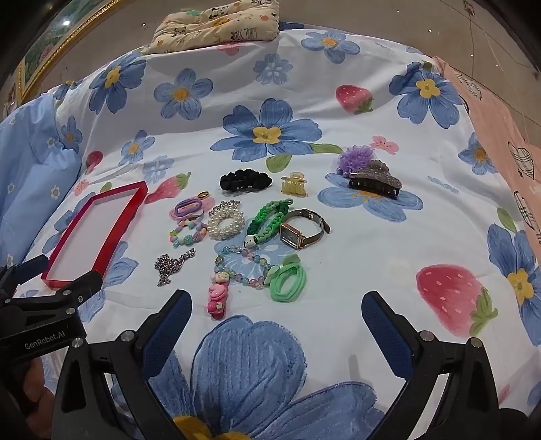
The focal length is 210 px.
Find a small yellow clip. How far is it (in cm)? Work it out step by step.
Pixel: (294, 184)
Opposite edges: (281, 184), (305, 184)
Apparent size = 305 - 281 = 24 px
True size: about 3.8 cm
Depth = focal length * true size / apparent size = 210 * 3.8 / 24 = 33.2 cm
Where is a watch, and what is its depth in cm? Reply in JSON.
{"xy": [302, 232], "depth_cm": 26.7}
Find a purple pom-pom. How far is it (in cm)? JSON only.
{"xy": [356, 157], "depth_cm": 35.4}
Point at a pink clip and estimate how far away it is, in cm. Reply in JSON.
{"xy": [216, 299], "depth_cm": 19.1}
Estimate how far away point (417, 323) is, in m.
0.149
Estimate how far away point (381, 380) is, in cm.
12.0
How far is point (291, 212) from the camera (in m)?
0.285
